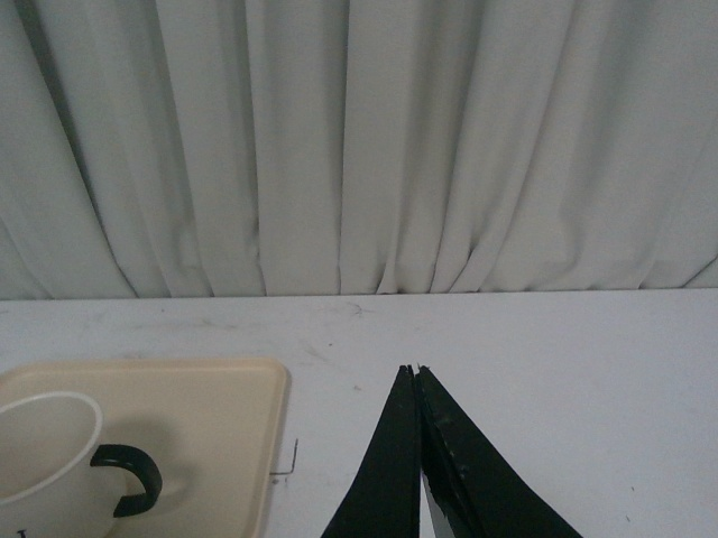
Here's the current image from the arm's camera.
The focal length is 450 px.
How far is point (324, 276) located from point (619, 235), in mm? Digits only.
375
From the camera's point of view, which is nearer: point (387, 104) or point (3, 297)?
point (387, 104)
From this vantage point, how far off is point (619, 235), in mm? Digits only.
551
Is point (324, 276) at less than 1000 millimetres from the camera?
yes
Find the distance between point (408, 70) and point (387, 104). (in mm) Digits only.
38
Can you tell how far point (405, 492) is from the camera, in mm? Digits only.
64
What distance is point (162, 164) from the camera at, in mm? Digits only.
485
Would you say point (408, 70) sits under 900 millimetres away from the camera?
yes
